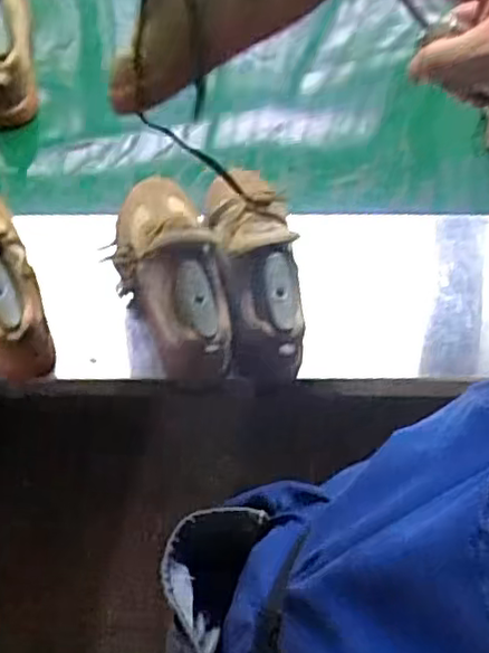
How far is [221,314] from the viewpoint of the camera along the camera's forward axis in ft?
2.71

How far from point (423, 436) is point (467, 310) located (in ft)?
1.78

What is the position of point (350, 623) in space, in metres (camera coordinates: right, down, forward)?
(0.054, 0.153, 0.367)

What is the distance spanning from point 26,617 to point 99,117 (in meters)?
0.89

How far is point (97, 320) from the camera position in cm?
90.1

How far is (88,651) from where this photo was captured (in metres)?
1.31

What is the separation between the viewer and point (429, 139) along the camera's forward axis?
1.08m

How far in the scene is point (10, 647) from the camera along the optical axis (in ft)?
4.11

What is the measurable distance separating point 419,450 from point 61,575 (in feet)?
3.37

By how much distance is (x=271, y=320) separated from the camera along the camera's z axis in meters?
0.83

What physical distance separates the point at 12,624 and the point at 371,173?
0.98 meters

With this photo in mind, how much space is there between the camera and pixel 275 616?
49.7cm

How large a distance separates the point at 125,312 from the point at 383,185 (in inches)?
15.65

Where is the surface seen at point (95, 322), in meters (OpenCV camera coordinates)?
(-0.187, -0.003, 0.899)

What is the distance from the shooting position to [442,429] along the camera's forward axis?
0.45m

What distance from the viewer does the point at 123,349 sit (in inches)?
35.25

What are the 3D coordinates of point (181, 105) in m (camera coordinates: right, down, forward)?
(-0.063, -0.198, 0.714)
